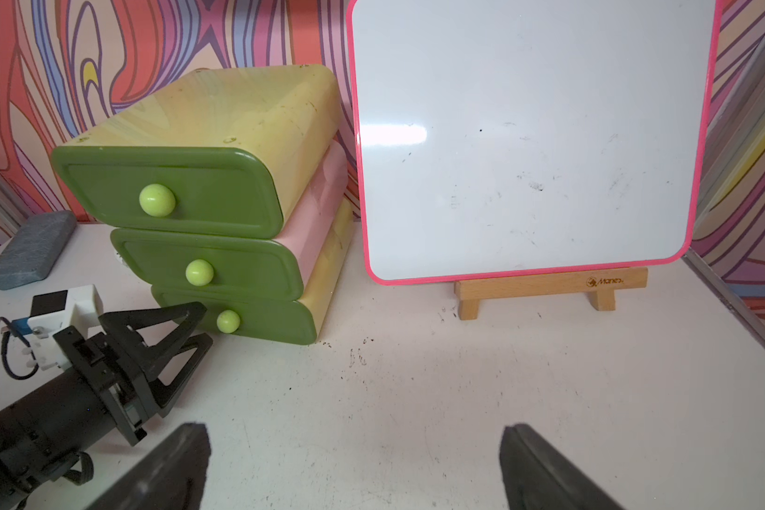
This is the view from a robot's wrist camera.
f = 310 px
Reaching the whiteboard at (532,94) means the fingers travel 170 millimetres right, 89 millimetres up and 289 millimetres forward.
